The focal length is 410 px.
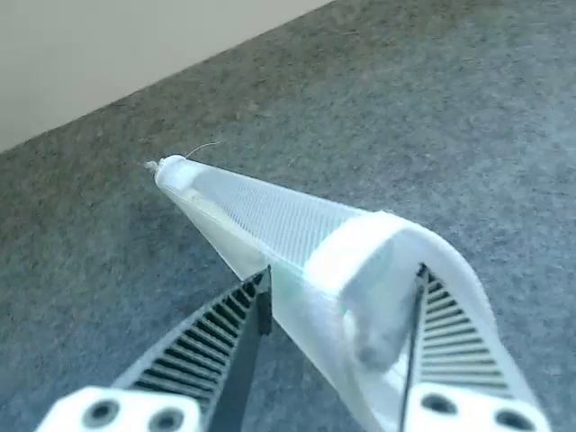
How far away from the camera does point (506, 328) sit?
0.902ft

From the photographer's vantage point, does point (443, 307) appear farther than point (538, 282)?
No

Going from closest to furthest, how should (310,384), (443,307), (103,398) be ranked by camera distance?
(103,398) < (443,307) < (310,384)

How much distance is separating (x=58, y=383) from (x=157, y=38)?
0.328m

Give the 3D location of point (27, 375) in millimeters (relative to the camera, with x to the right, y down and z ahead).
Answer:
(-203, 125, 316)

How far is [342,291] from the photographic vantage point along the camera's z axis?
0.346 feet

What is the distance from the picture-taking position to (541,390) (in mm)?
254

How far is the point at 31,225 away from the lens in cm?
38.8

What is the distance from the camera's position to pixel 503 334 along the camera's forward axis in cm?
27.3

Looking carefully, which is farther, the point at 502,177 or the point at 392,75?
the point at 392,75

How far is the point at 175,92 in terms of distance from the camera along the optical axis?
1.462 feet

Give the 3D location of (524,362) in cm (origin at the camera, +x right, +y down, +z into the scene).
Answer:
(15.2, 9.5, 26.4)

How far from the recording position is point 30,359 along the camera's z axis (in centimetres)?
32.2

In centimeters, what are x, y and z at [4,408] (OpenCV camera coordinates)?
(-21.6, 14.7, 30.6)

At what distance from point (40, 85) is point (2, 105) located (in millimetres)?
42

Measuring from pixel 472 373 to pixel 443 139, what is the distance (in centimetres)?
30.9

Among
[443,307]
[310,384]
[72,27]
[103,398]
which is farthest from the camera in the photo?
[72,27]

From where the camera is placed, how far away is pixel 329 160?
14.53 inches

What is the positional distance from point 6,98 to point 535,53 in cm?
51.3

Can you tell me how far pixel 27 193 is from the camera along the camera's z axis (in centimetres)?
40.7

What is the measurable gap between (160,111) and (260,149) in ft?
0.423

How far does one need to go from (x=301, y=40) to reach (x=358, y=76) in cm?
8.9

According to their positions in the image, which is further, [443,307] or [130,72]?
[130,72]
